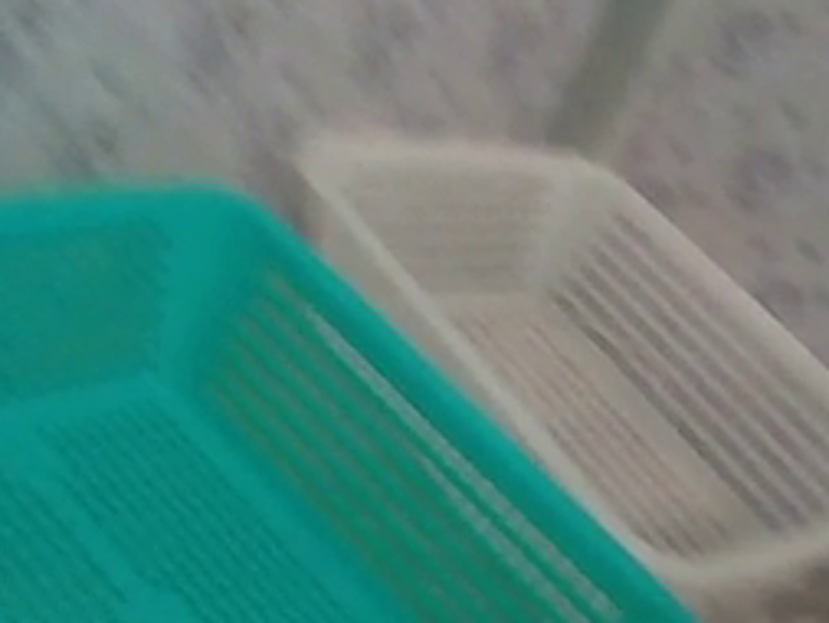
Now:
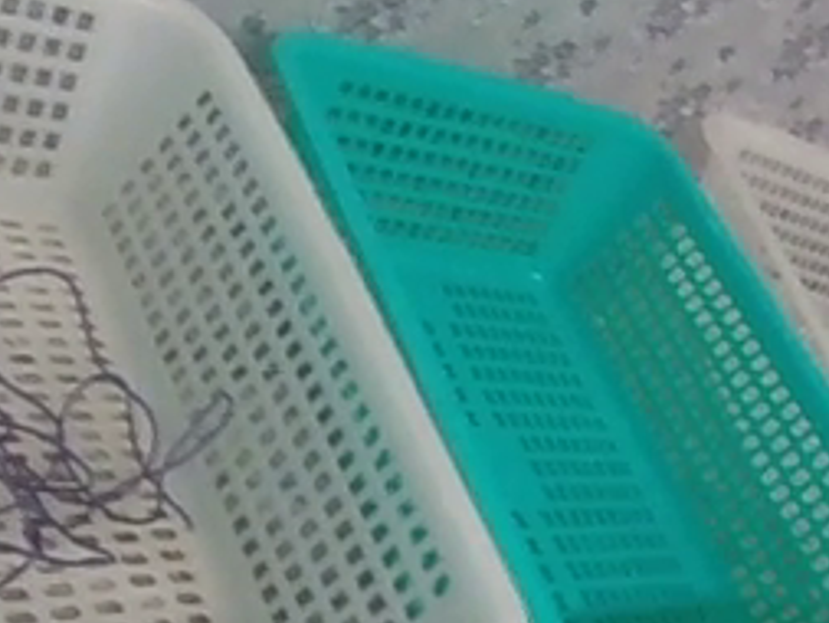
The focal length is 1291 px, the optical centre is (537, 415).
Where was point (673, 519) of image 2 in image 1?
[378, 615]
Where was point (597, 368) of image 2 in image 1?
[255, 469]
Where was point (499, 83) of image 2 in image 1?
[28, 201]
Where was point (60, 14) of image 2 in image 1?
out of view
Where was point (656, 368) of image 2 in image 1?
[315, 453]
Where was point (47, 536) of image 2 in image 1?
out of view
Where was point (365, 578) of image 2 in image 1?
out of view
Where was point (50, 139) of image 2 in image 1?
out of view
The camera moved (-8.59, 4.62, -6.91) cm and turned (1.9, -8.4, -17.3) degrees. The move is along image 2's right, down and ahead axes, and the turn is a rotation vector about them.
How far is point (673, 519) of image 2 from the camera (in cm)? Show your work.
In image 1: (378, 615)
Lens distortion: small
With the camera's turn undone = (378, 615) rotated by (-1.9, 8.4, 17.3) degrees = (507, 628)
Parallax in x = 507 - 673 = -166 px
Pixels from centre = 507 - 537 = -30 px
Depth = (focal length * move right - pixels from centre * move ahead) / parallax = (1291 * (-8.59) - (-30) * (-6.91)) / (-166) = (-11089.69 - 207.3) / (-166) = -11296.99 / (-166) = 68.1 cm
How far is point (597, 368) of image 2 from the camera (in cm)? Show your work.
In image 1: (255, 469)
Lens distortion: small
With the camera's turn undone = (255, 469) rotated by (-1.9, 8.4, 17.3) degrees = (436, 453)
Parallax in x = 436 - 597 = -161 px
Pixels from centre = 436 - 537 = -101 px
Depth = (focal length * move right - pixels from centre * move ahead) / parallax = (1291 * (-8.59) - (-101) * (-6.91)) / (-161) = (-11089.69 - 697.91) / (-161) = -11787.6 / (-161) = 73.2 cm
